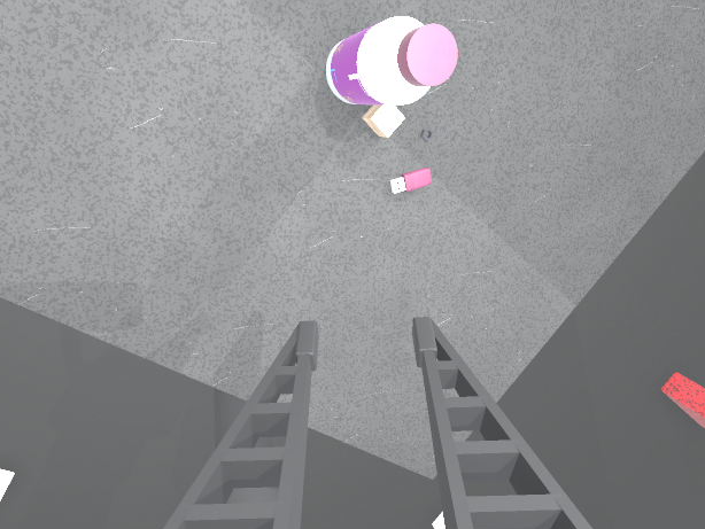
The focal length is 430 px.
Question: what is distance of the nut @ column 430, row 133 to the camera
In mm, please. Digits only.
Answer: 381

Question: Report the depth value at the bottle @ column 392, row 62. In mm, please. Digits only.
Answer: 241

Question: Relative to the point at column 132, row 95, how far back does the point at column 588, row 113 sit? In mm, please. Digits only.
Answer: 120

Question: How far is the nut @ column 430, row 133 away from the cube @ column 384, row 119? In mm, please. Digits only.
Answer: 57

